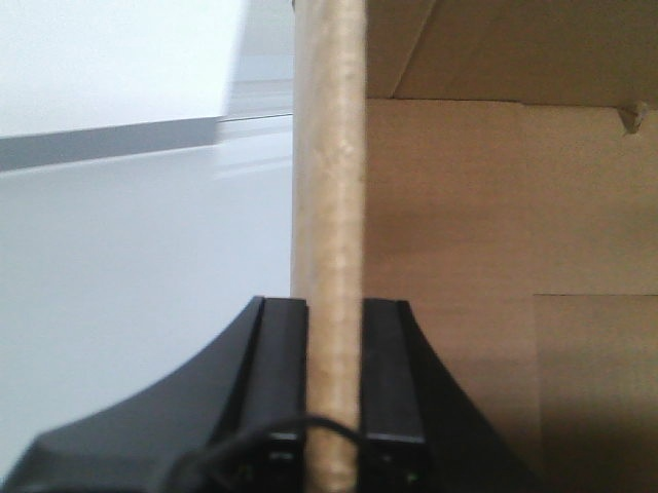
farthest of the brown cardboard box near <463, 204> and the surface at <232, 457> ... the brown cardboard box near <463, 204>
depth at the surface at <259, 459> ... 7.4 centimetres
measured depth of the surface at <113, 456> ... 5.7 centimetres
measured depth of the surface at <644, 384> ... 33.5 centimetres
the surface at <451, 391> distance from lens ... 8.3 centimetres
